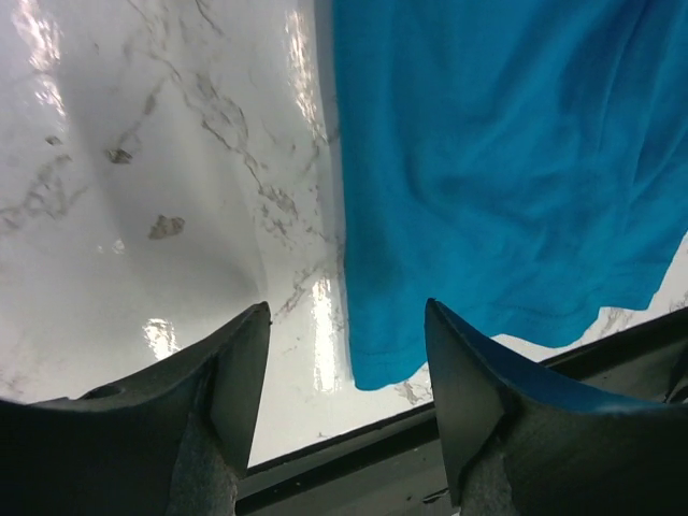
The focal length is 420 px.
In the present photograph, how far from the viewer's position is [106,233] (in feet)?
0.401

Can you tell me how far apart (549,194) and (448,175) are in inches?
2.13

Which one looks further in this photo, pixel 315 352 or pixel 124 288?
pixel 315 352

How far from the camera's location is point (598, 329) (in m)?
0.269

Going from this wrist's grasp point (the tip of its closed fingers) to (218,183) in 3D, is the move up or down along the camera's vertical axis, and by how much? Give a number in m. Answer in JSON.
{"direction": "up", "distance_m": 0.042}

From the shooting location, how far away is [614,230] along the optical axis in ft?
0.662

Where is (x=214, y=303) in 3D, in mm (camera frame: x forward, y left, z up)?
(149, 48, -16)

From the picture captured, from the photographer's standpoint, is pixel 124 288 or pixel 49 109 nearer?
pixel 49 109

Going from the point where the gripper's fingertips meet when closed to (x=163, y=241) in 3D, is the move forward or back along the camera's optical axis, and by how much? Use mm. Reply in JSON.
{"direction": "back", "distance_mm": 19}

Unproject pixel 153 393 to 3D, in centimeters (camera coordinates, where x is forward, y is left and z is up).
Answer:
(7.1, 3.4, -2.3)

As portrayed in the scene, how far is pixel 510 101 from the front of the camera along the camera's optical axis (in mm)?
143

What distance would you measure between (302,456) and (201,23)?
0.200 meters

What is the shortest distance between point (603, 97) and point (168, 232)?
0.161 metres

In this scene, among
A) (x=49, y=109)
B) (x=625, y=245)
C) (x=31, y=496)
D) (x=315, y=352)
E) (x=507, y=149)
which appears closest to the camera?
(x=31, y=496)

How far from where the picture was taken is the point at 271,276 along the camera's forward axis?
15.2cm

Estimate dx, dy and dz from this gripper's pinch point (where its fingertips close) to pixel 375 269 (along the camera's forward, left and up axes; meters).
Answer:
(0.013, -0.012, 0.015)

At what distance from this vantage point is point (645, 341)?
1.015 feet

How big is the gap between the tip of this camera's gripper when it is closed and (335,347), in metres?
0.041

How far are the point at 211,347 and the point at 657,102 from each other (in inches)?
7.65

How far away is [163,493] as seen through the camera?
2.69 inches

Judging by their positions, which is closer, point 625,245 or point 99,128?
point 99,128

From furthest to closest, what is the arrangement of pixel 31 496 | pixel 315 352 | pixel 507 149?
pixel 315 352 > pixel 507 149 > pixel 31 496

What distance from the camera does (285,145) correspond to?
128 mm

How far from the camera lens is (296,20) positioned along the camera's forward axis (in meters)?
0.111

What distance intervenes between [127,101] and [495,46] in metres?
0.109

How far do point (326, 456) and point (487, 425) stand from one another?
171 millimetres

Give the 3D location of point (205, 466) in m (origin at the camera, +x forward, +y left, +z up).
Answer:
(0.083, 0.029, -0.041)
